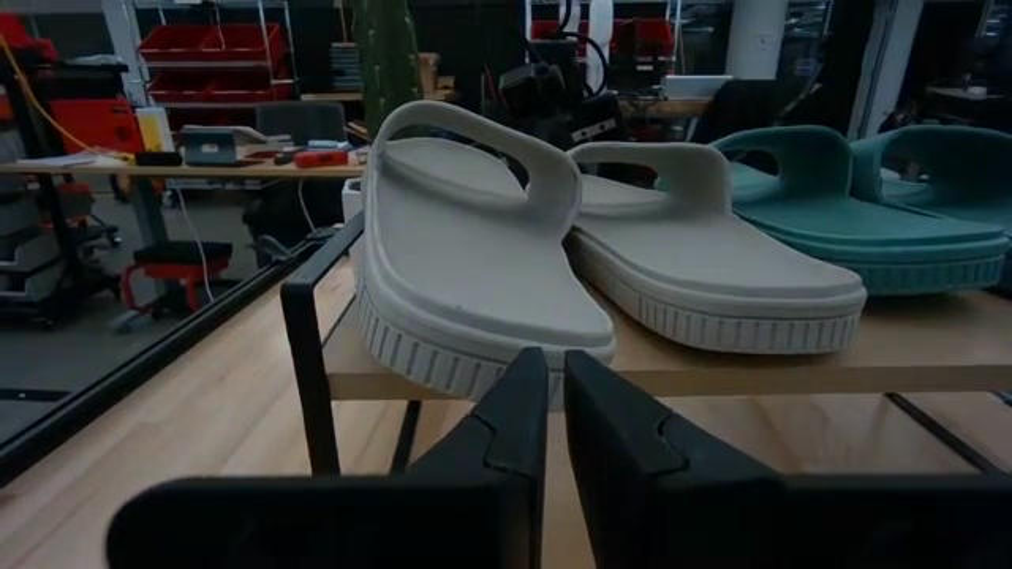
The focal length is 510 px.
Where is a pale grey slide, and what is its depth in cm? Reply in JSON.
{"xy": [718, 286], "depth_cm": 20.7}
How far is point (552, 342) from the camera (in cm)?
14.0
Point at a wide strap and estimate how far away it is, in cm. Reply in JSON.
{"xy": [690, 165], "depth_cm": 29.3}
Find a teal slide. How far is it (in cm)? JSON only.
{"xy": [919, 253], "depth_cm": 24.5}
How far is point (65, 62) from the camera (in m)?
2.568
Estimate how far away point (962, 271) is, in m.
0.248
